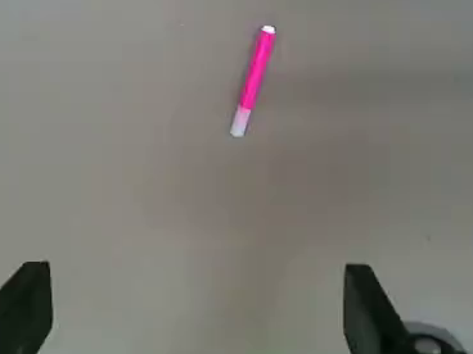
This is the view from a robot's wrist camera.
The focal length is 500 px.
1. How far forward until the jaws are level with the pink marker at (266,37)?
0.409 m
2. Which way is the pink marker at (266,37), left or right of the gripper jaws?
Right
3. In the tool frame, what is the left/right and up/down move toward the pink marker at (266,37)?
Right 0.045 m / up 0.079 m
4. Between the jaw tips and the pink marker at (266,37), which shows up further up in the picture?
The pink marker at (266,37)
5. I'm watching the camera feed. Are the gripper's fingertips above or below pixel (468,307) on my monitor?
Above
